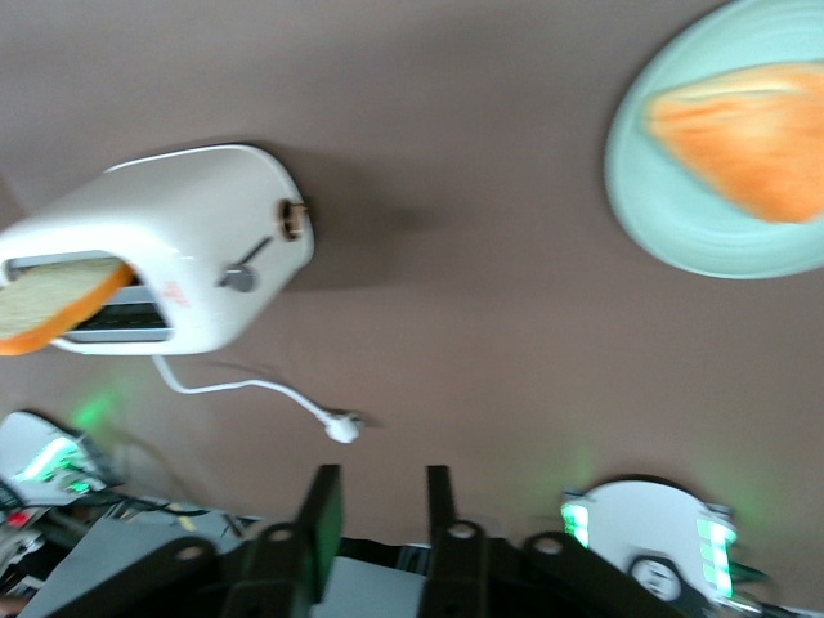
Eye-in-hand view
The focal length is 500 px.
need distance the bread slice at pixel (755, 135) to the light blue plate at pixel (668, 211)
approximately 8.6 cm
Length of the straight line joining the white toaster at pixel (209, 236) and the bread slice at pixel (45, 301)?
approximately 12.6 cm
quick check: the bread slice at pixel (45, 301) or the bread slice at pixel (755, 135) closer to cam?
the bread slice at pixel (755, 135)
